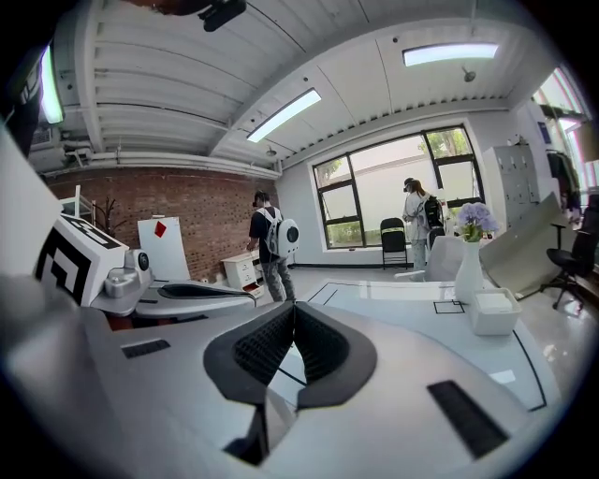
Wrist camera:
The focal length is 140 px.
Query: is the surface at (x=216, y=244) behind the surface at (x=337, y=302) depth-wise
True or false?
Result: True.
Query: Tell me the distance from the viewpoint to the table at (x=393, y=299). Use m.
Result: 0.45 m.
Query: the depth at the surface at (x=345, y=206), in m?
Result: 3.13 m.
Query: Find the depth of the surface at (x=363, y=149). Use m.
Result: 2.64 m.
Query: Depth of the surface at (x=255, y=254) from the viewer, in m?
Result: 2.56 m.
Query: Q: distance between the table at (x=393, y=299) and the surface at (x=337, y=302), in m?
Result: 0.22 m.
